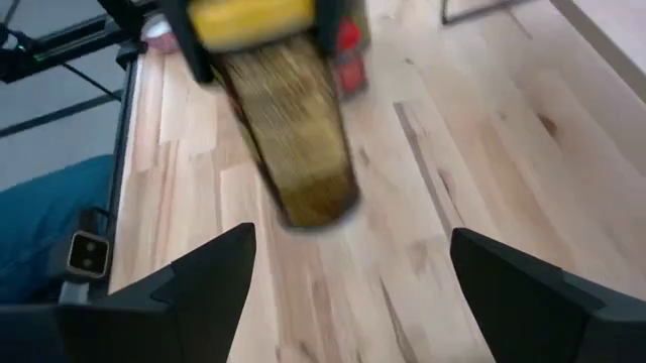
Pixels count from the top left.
- Given the spot at pixel (82, 324) and the spot at pixel (523, 15), return the one farther from the camera. Format: JSON
- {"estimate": "spot at pixel (523, 15)"}
- Is the spot at pixel (181, 176) further back in the scene than the spot at pixel (139, 295)? Format: JSON
- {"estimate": true}
- I want the one farther from the camera, the spot at pixel (597, 29) or the spot at pixel (567, 214). Format: JSON
- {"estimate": "spot at pixel (567, 214)"}
- Quick check: how far is the spot at pixel (82, 324) from the spot at pixel (139, 295) (centimeters)? No need to be exact. Format: JSON
- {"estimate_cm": 2}
